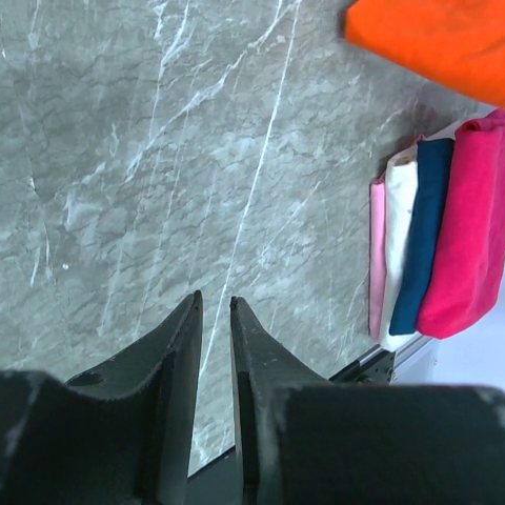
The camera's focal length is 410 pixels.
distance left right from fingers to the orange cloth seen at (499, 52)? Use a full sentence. Laterally, the orange cloth seen at (499, 52) lies away from the gripper tips by 19.3 cm to the right.
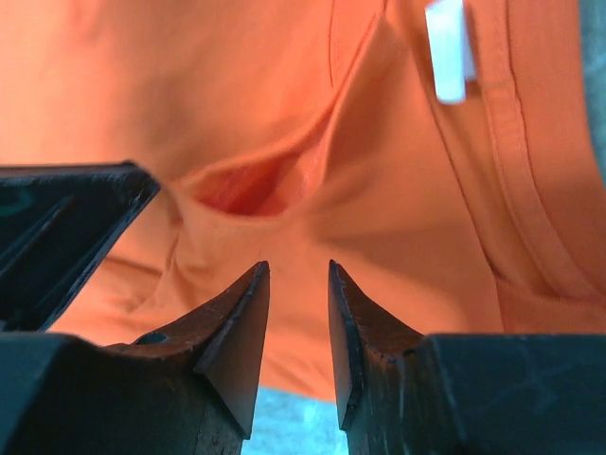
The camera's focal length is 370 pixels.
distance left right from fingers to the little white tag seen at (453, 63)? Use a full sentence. Laterally, the little white tag seen at (453, 63) lies away from the gripper tips by 4.8 cm to the right.
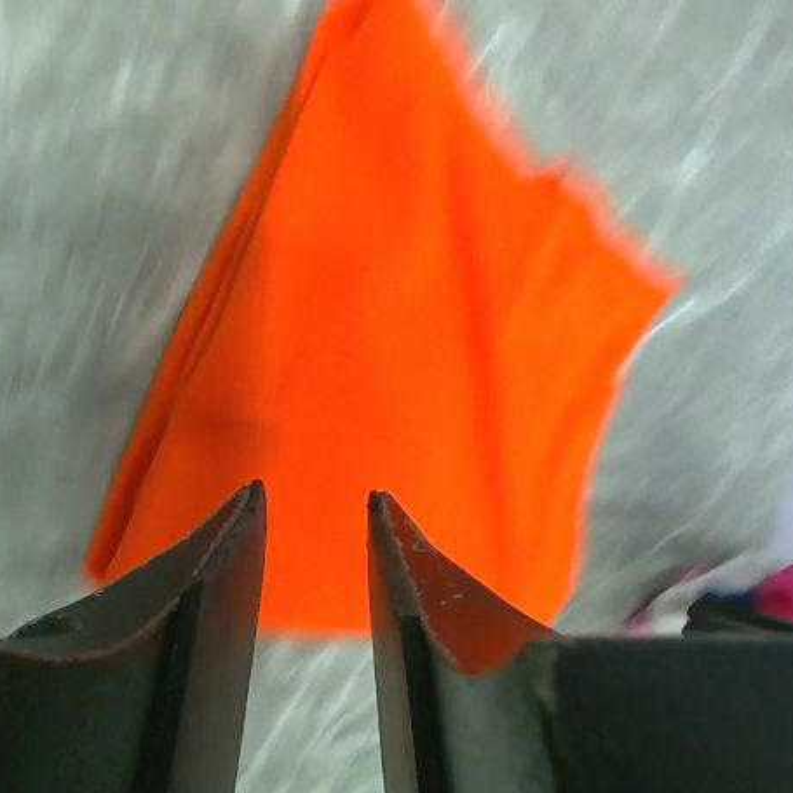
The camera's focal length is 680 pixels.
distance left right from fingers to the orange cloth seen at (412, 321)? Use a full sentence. Laterally, the orange cloth seen at (412, 321) lies away from the gripper tips by 3.0 cm to the right.
